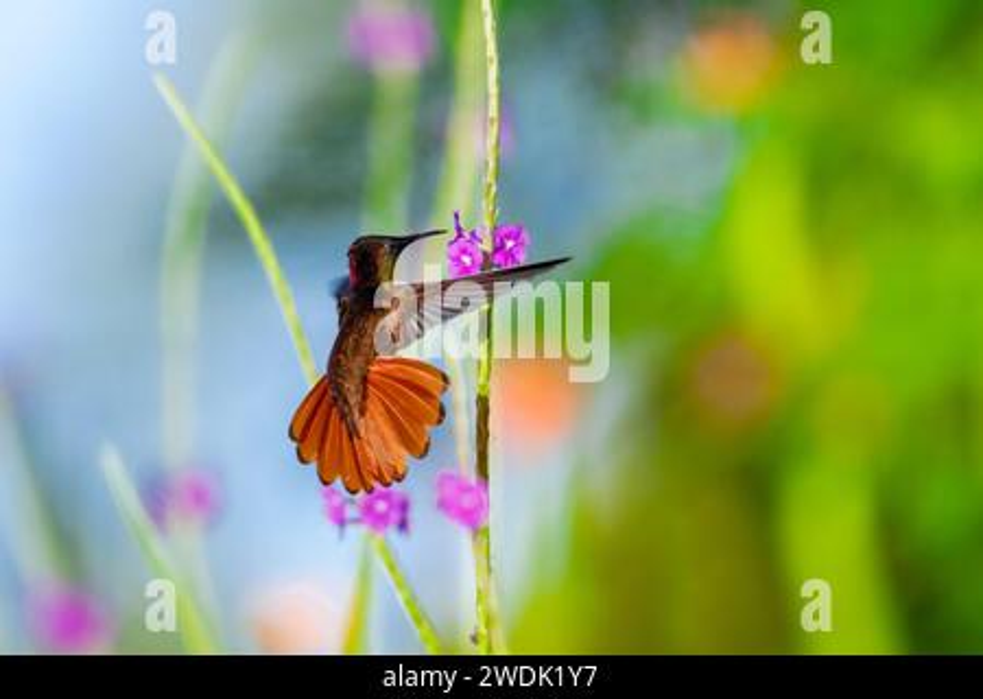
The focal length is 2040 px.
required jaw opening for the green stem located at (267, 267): 0.4 cm
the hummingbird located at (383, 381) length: 7.8 cm
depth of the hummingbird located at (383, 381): 57.5 cm
